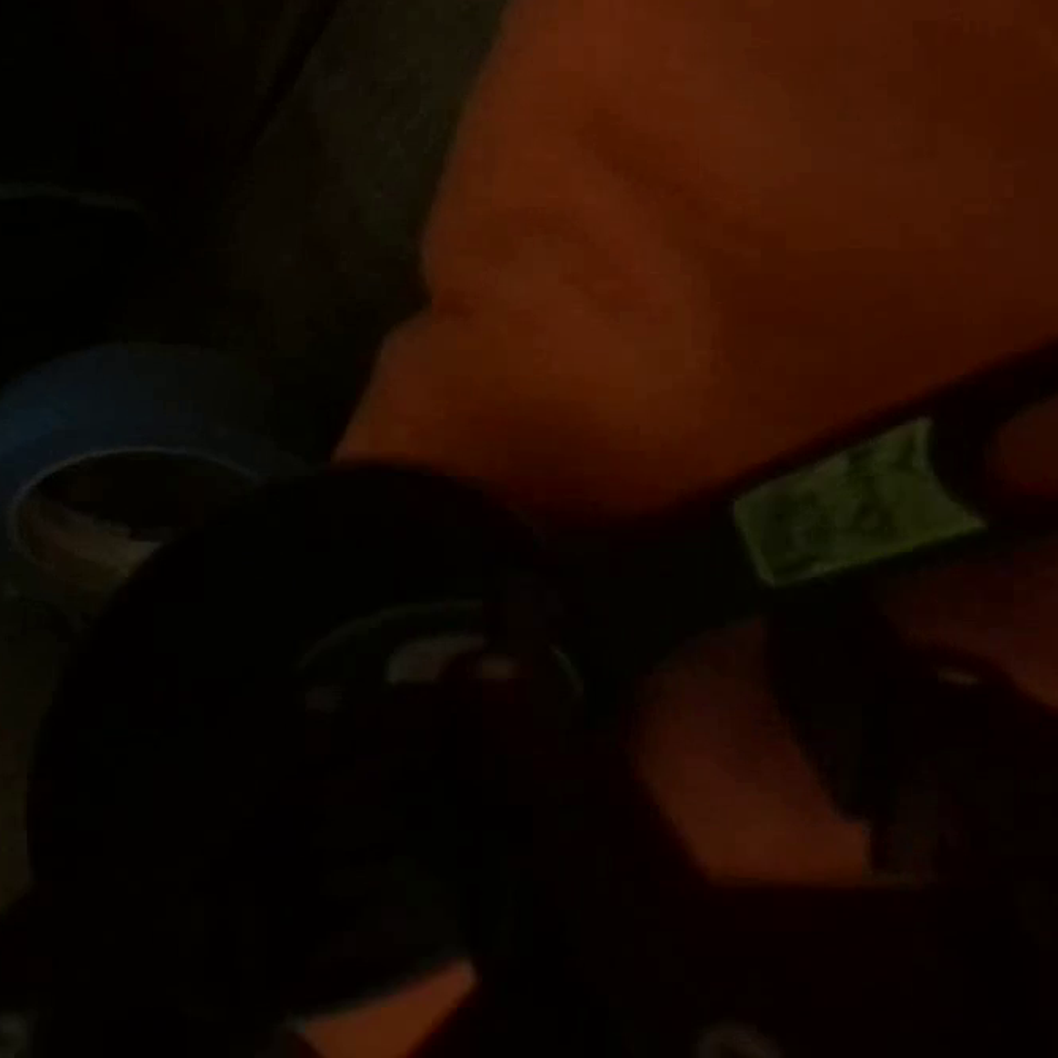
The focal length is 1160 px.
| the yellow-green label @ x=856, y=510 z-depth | 14.8 centimeters |
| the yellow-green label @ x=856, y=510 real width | 1.4 centimeters |
